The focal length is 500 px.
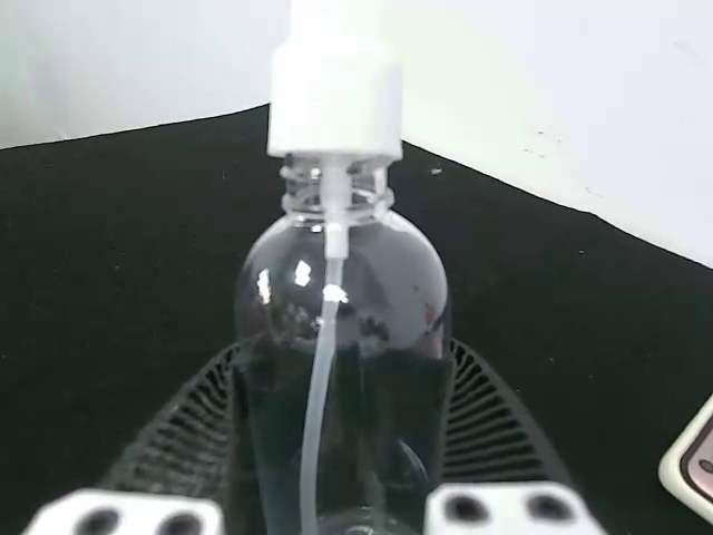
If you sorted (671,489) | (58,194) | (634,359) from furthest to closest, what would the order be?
(58,194) > (634,359) > (671,489)

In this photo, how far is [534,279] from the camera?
23.8cm

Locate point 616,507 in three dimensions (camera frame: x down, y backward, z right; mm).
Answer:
(72, -148, 78)

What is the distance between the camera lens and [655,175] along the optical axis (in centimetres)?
31.0

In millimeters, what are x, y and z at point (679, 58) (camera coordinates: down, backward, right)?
(-114, -284, 184)

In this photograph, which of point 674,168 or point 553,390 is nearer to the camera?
point 553,390

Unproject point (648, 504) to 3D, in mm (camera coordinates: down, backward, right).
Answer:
(72, -149, 88)

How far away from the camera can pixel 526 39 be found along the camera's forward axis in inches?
13.49

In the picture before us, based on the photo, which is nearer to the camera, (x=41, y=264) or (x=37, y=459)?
(x=37, y=459)

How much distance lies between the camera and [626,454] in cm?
16.3

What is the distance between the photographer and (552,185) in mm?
357

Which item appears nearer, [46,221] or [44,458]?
[44,458]

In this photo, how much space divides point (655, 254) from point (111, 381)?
0.262m

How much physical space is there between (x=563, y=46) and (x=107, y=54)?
707mm

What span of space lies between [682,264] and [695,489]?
0.152 m

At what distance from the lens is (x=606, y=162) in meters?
0.328

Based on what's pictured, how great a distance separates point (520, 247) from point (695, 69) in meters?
0.145

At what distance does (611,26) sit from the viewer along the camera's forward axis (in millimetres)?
303

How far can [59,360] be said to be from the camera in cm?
18.2

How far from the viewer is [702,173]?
11.59 inches

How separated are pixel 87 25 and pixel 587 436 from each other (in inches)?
35.53

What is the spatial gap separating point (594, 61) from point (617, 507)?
269mm

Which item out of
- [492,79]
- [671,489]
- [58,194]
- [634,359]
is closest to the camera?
[671,489]
